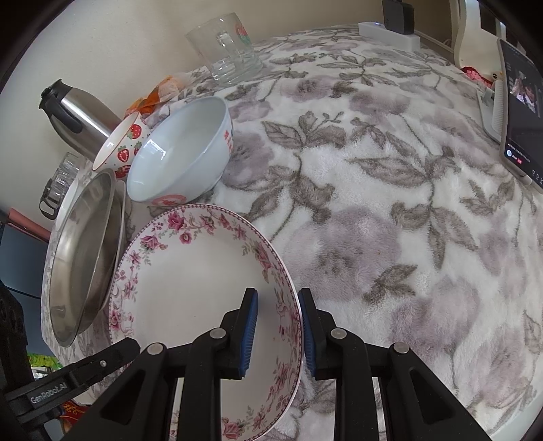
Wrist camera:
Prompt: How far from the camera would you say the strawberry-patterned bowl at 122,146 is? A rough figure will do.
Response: 20 cm

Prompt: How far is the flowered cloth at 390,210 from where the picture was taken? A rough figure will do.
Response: 12 cm

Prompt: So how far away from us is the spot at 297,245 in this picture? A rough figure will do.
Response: 14 cm

